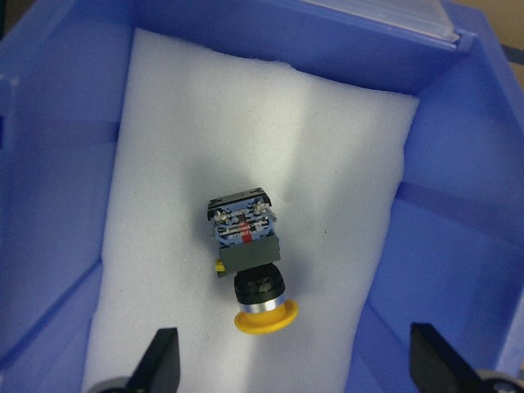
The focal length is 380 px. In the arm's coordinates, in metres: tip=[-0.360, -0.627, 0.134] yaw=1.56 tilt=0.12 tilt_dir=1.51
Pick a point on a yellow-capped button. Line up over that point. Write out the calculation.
Yellow-capped button: at (246, 262)
Spot straight below the gripper: (274, 291)
Gap right in the picture ~ -0.015 m
Gap up in the picture ~ 0.018 m
Picture right, in the arm's axes = (cos(yaw), sin(yaw)) = (cos(1.56), sin(1.56)) = (0.011, 1.000)
Picture up, in the arm's axes = (-sin(yaw), cos(yaw)) = (-1.000, 0.011)
Move = gap right * picture right + gap up * picture up = -0.015 * (0.011, 1.000) + 0.018 * (-1.000, 0.011) = (-0.018, -0.015) m
New position = tip + move = (-0.360, -0.627) + (-0.018, -0.015) = (-0.378, -0.642) m
Distance to move = sqrt((-0.018)**2 + (-0.015)**2) = 0.023 m
Already lined up (within 0.02 m)? 0.023 >= 0.02, so no
